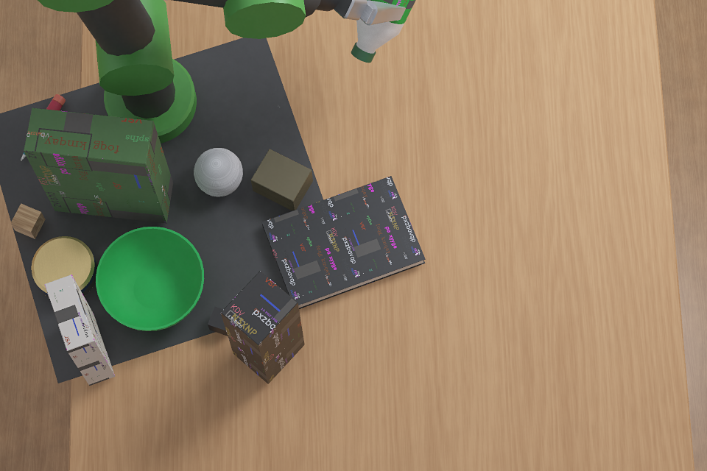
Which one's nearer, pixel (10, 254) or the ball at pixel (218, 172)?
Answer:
the ball at pixel (218, 172)
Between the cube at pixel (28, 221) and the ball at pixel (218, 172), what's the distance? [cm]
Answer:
~27 centimetres
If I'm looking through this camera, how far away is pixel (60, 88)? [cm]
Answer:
~335 centimetres
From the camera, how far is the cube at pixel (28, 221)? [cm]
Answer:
~240 centimetres
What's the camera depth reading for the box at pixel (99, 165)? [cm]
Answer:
~224 centimetres
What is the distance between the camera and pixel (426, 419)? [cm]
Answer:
~234 centimetres
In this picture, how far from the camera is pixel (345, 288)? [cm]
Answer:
~238 centimetres
